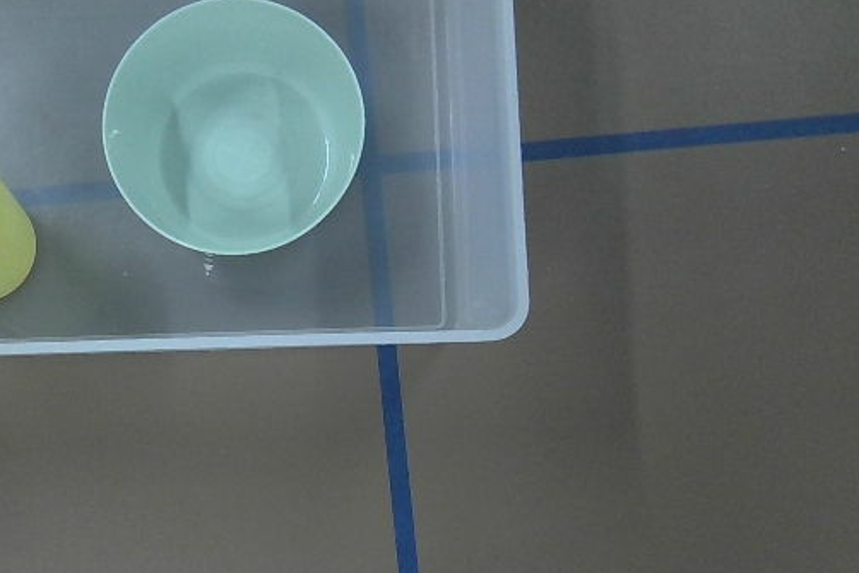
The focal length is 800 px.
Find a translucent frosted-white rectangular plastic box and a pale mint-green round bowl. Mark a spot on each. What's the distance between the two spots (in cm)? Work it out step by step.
Translucent frosted-white rectangular plastic box: pixel (7, 52), depth ≈ 41.3 cm
Pale mint-green round bowl: pixel (235, 118), depth ≈ 40.8 cm
Offset across the image ≈ 12.4 cm
Depth offset = 41.3 − 40.8 = 0.5 cm
Total distance = √(offset across the image² + depth offset²) = √(12.4² + 0.5²) = 12.4 cm
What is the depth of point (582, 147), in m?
0.408
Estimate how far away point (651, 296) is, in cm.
40.4
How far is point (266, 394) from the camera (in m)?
0.403
